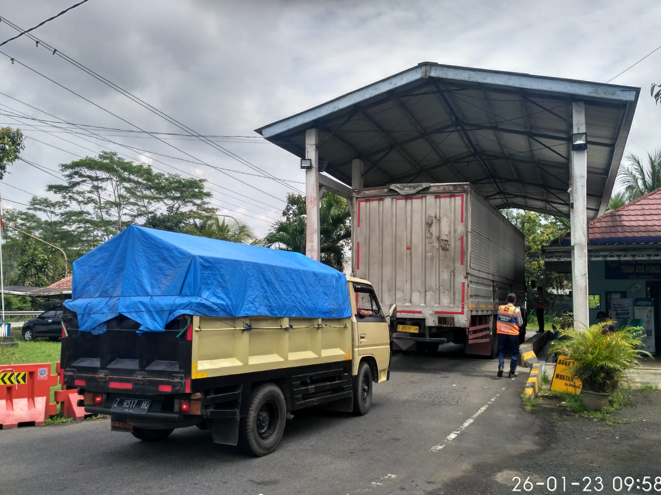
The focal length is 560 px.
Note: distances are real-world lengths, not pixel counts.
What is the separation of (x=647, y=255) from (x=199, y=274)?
12292mm

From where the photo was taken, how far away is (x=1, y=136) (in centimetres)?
1469

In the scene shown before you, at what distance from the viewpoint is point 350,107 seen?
46.4 ft

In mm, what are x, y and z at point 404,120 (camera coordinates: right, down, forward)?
(2125, -3645, 16108)

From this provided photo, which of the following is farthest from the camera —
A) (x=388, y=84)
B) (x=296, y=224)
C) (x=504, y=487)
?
(x=296, y=224)

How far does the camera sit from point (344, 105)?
14083 millimetres

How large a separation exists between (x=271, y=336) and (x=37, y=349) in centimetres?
1418

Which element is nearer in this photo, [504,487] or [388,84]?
[504,487]

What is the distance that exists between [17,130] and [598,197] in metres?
19.3

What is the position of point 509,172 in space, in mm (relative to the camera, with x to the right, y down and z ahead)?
(6694, -2815, 20922)

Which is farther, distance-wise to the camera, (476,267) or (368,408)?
(476,267)

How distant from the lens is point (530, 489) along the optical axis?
516cm

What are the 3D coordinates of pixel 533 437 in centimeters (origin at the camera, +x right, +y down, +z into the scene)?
(263, 247, 722)

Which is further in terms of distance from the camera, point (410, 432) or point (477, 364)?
point (477, 364)

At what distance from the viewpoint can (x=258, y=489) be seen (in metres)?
5.11

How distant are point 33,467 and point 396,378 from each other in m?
7.80

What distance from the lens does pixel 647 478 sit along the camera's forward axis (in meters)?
5.45

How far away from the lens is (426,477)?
5500mm

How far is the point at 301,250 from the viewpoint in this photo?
19306 mm

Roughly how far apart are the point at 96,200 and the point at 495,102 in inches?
1145

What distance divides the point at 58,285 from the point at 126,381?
940 inches

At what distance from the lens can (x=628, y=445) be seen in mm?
6711

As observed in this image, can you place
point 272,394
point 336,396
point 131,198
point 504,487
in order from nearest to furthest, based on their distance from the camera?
point 504,487 → point 272,394 → point 336,396 → point 131,198
